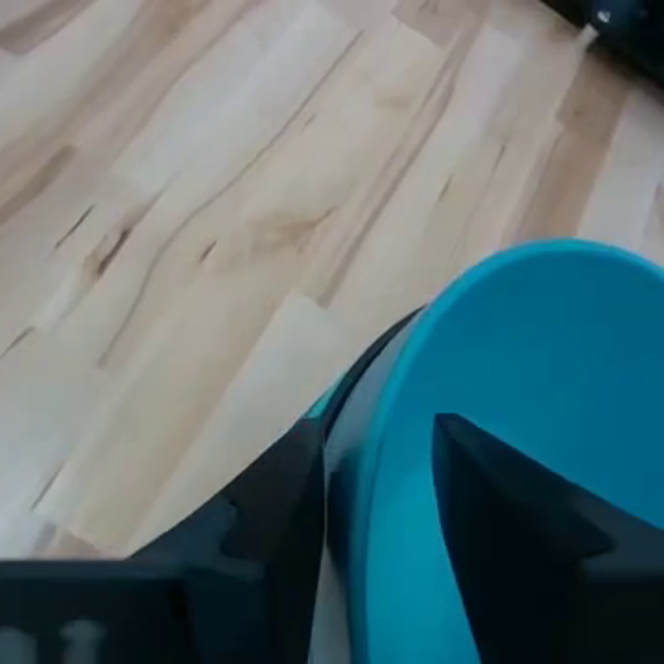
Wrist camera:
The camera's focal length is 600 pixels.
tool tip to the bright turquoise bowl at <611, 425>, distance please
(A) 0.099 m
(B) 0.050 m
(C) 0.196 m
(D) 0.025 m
A
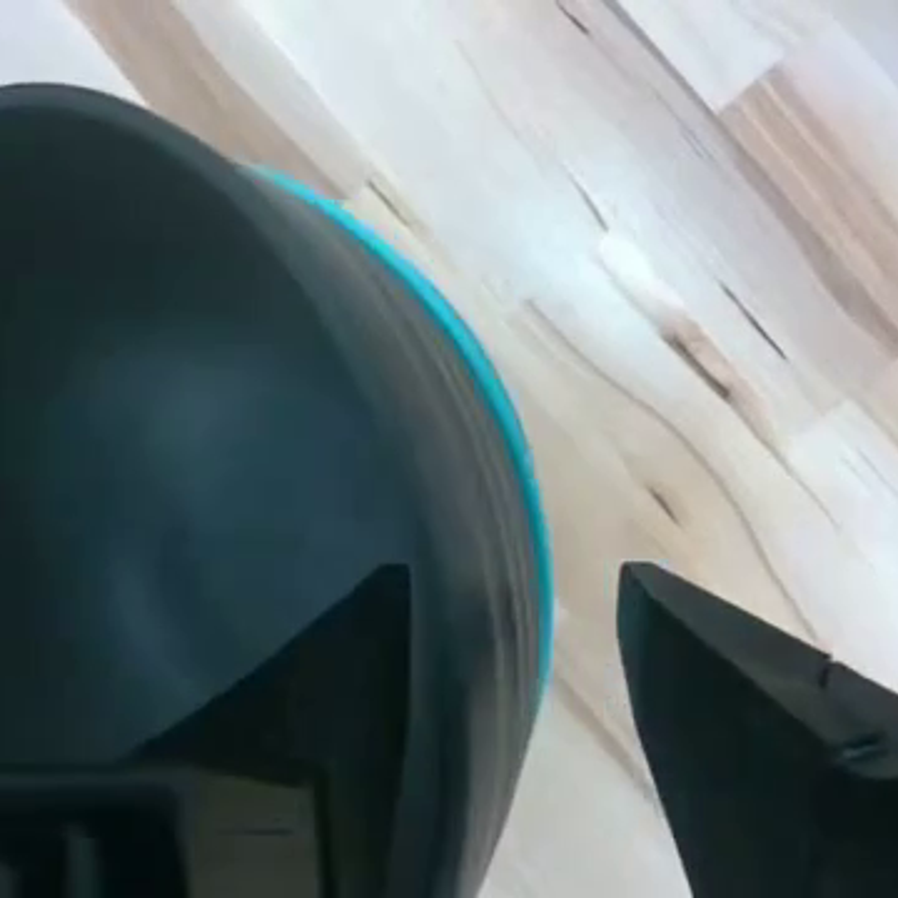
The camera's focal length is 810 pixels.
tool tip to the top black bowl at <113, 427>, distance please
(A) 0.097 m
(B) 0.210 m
A
